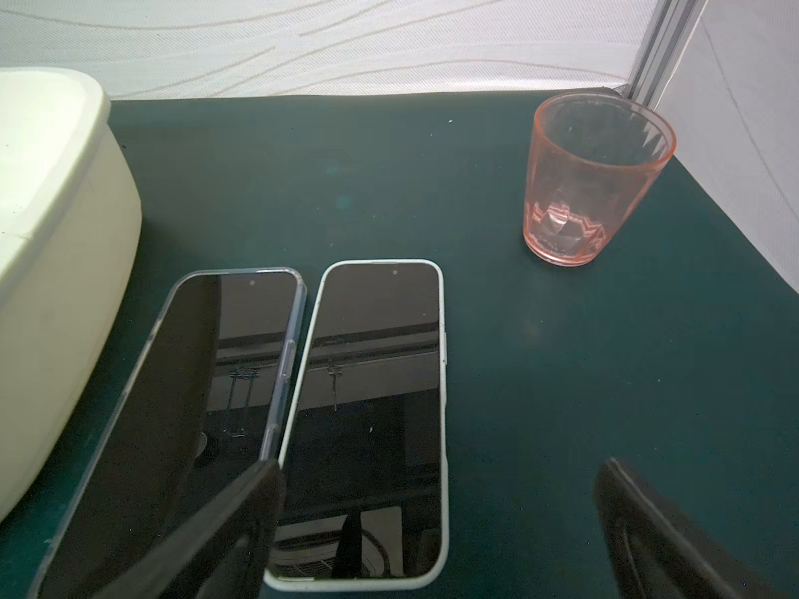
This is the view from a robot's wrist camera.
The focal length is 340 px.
from the fingertips, is the phone at [364, 520] under 5 in away
=> yes
